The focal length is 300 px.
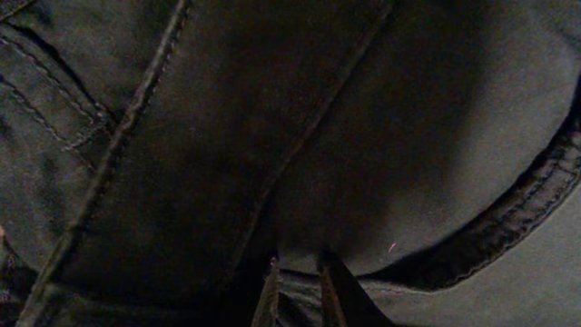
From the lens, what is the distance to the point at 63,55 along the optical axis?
0.250ft

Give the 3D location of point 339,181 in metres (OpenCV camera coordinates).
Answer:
(0.015, 0.005, 0.094)

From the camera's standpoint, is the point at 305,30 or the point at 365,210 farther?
the point at 365,210

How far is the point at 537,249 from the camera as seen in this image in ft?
0.41

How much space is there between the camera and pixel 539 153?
116 millimetres

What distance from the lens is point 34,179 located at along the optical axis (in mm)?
78

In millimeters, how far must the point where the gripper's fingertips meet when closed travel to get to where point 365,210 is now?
31

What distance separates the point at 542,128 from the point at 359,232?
8.3 cm

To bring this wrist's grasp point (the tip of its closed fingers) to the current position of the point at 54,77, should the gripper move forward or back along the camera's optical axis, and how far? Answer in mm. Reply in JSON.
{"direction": "back", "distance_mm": 19}

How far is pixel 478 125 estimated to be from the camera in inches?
4.01

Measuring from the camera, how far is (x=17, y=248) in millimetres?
83

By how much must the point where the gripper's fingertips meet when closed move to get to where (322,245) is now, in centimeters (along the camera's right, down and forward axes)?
(1.1, -0.7, 0.1)

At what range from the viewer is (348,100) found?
3.48 inches

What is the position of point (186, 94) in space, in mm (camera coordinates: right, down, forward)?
(-28, -19, 78)

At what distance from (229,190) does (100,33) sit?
0.05 meters

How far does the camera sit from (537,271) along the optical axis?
0.13m

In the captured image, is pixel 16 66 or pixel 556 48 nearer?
pixel 16 66

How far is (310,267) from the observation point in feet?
0.31

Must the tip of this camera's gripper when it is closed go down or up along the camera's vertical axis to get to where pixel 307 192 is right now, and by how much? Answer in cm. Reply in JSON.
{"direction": "up", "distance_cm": 2.5}

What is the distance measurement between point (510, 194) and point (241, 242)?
108 mm

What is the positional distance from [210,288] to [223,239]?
15 millimetres

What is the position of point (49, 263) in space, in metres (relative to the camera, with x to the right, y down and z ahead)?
(-0.066, 0.027, 0.079)

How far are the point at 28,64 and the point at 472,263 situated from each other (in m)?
0.15

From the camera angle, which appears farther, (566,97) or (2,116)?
(566,97)

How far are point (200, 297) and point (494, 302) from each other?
0.13 meters
